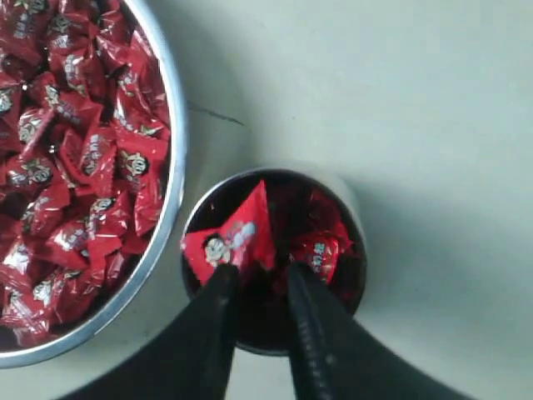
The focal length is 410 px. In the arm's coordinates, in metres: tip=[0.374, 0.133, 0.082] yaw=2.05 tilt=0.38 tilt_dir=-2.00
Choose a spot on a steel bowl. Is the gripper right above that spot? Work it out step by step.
Steel bowl: at (13, 357)
Going straight down, the gripper lands at: (305, 232)
Offset right in the picture ≈ -0.141 m
Offset up in the picture ≈ -0.065 m
Picture right, in the arm's axes = (cos(yaw), sin(yaw)) = (cos(2.05), sin(2.05)) = (-0.461, 0.887)
Picture up, in the arm's axes = (-sin(yaw), cos(yaw)) = (-0.887, -0.461)
Move = offset right · picture right + offset up · picture up = -0.141 · (-0.461, 0.887) + (-0.065) · (-0.887, -0.461) = (0.123, -0.095) m
Target = tip + move = (0.374, 0.133) + (0.123, -0.095) = (0.497, 0.038) m
Distance to move = √(0.123² + (-0.095)²) = 0.155 m
Lined up (within 0.02 m)? 0.155 ≥ 0.02, so no
